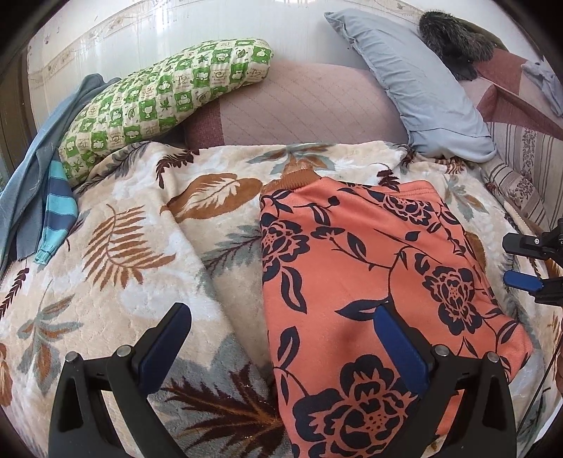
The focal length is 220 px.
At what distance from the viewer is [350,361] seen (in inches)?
4.17

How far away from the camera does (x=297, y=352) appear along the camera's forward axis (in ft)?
0.380

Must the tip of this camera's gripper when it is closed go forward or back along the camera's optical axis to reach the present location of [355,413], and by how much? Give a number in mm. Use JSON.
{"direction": "back", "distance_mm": 49}

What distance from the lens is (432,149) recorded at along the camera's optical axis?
35.4 cm

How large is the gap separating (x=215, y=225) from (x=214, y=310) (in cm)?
12.2

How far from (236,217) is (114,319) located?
18.8cm

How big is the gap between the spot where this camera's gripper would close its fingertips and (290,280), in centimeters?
2.0

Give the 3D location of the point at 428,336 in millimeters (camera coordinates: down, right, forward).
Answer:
(62, 98, 108)

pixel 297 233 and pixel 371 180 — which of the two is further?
pixel 371 180

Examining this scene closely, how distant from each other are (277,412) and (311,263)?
0.109 metres

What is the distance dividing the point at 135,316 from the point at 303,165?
9.05 inches

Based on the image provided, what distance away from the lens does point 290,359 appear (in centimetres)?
11.6

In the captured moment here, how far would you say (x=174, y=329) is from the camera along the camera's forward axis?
86 millimetres

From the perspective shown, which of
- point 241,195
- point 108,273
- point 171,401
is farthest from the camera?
point 241,195

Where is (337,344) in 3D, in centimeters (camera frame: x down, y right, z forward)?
(6.0, 3.3, 11.4)

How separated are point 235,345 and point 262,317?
0.124ft

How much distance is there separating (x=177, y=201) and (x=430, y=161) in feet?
1.705

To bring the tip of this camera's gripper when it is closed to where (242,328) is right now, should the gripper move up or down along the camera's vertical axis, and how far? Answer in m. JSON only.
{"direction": "down", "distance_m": 0.037}

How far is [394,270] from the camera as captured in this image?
0.143 metres

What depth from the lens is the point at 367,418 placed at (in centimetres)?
7.9

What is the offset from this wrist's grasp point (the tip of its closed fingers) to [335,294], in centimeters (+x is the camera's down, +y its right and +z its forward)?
(-0.2, 3.5, 0.1)

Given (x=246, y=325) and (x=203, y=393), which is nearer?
(x=203, y=393)

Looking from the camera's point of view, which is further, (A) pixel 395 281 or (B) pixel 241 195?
(B) pixel 241 195

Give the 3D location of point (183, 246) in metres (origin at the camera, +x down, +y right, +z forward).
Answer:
(0.004, -0.102, 0.211)

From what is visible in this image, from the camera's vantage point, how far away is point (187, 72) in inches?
11.19

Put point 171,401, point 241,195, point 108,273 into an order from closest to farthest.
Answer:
point 171,401, point 108,273, point 241,195

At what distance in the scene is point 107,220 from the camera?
0.829ft
